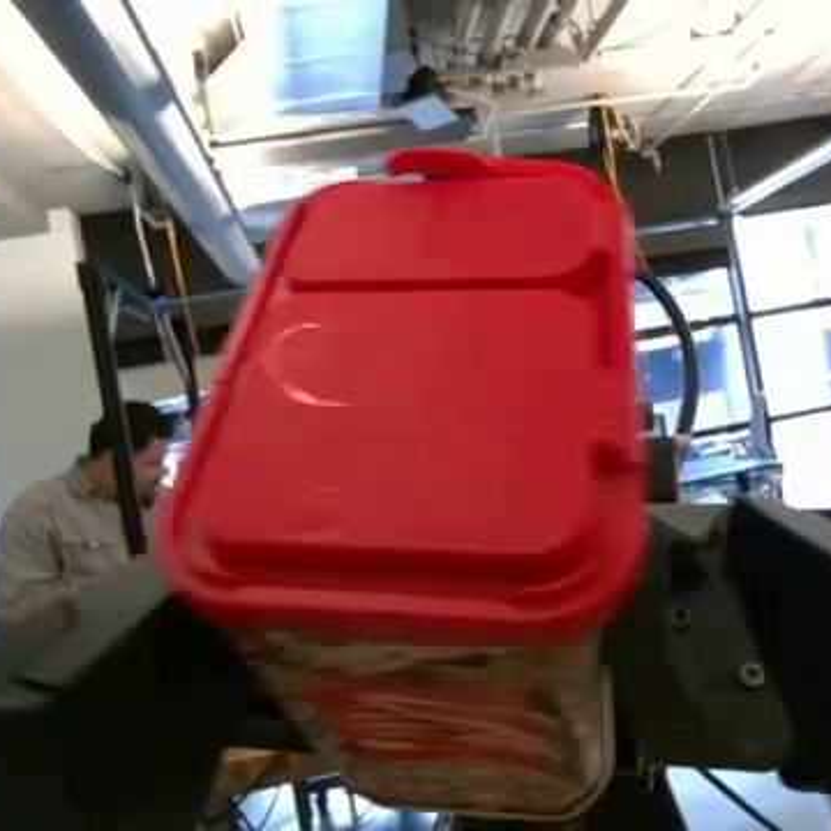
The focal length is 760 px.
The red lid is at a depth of 3 in.
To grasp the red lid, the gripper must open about 2 in.
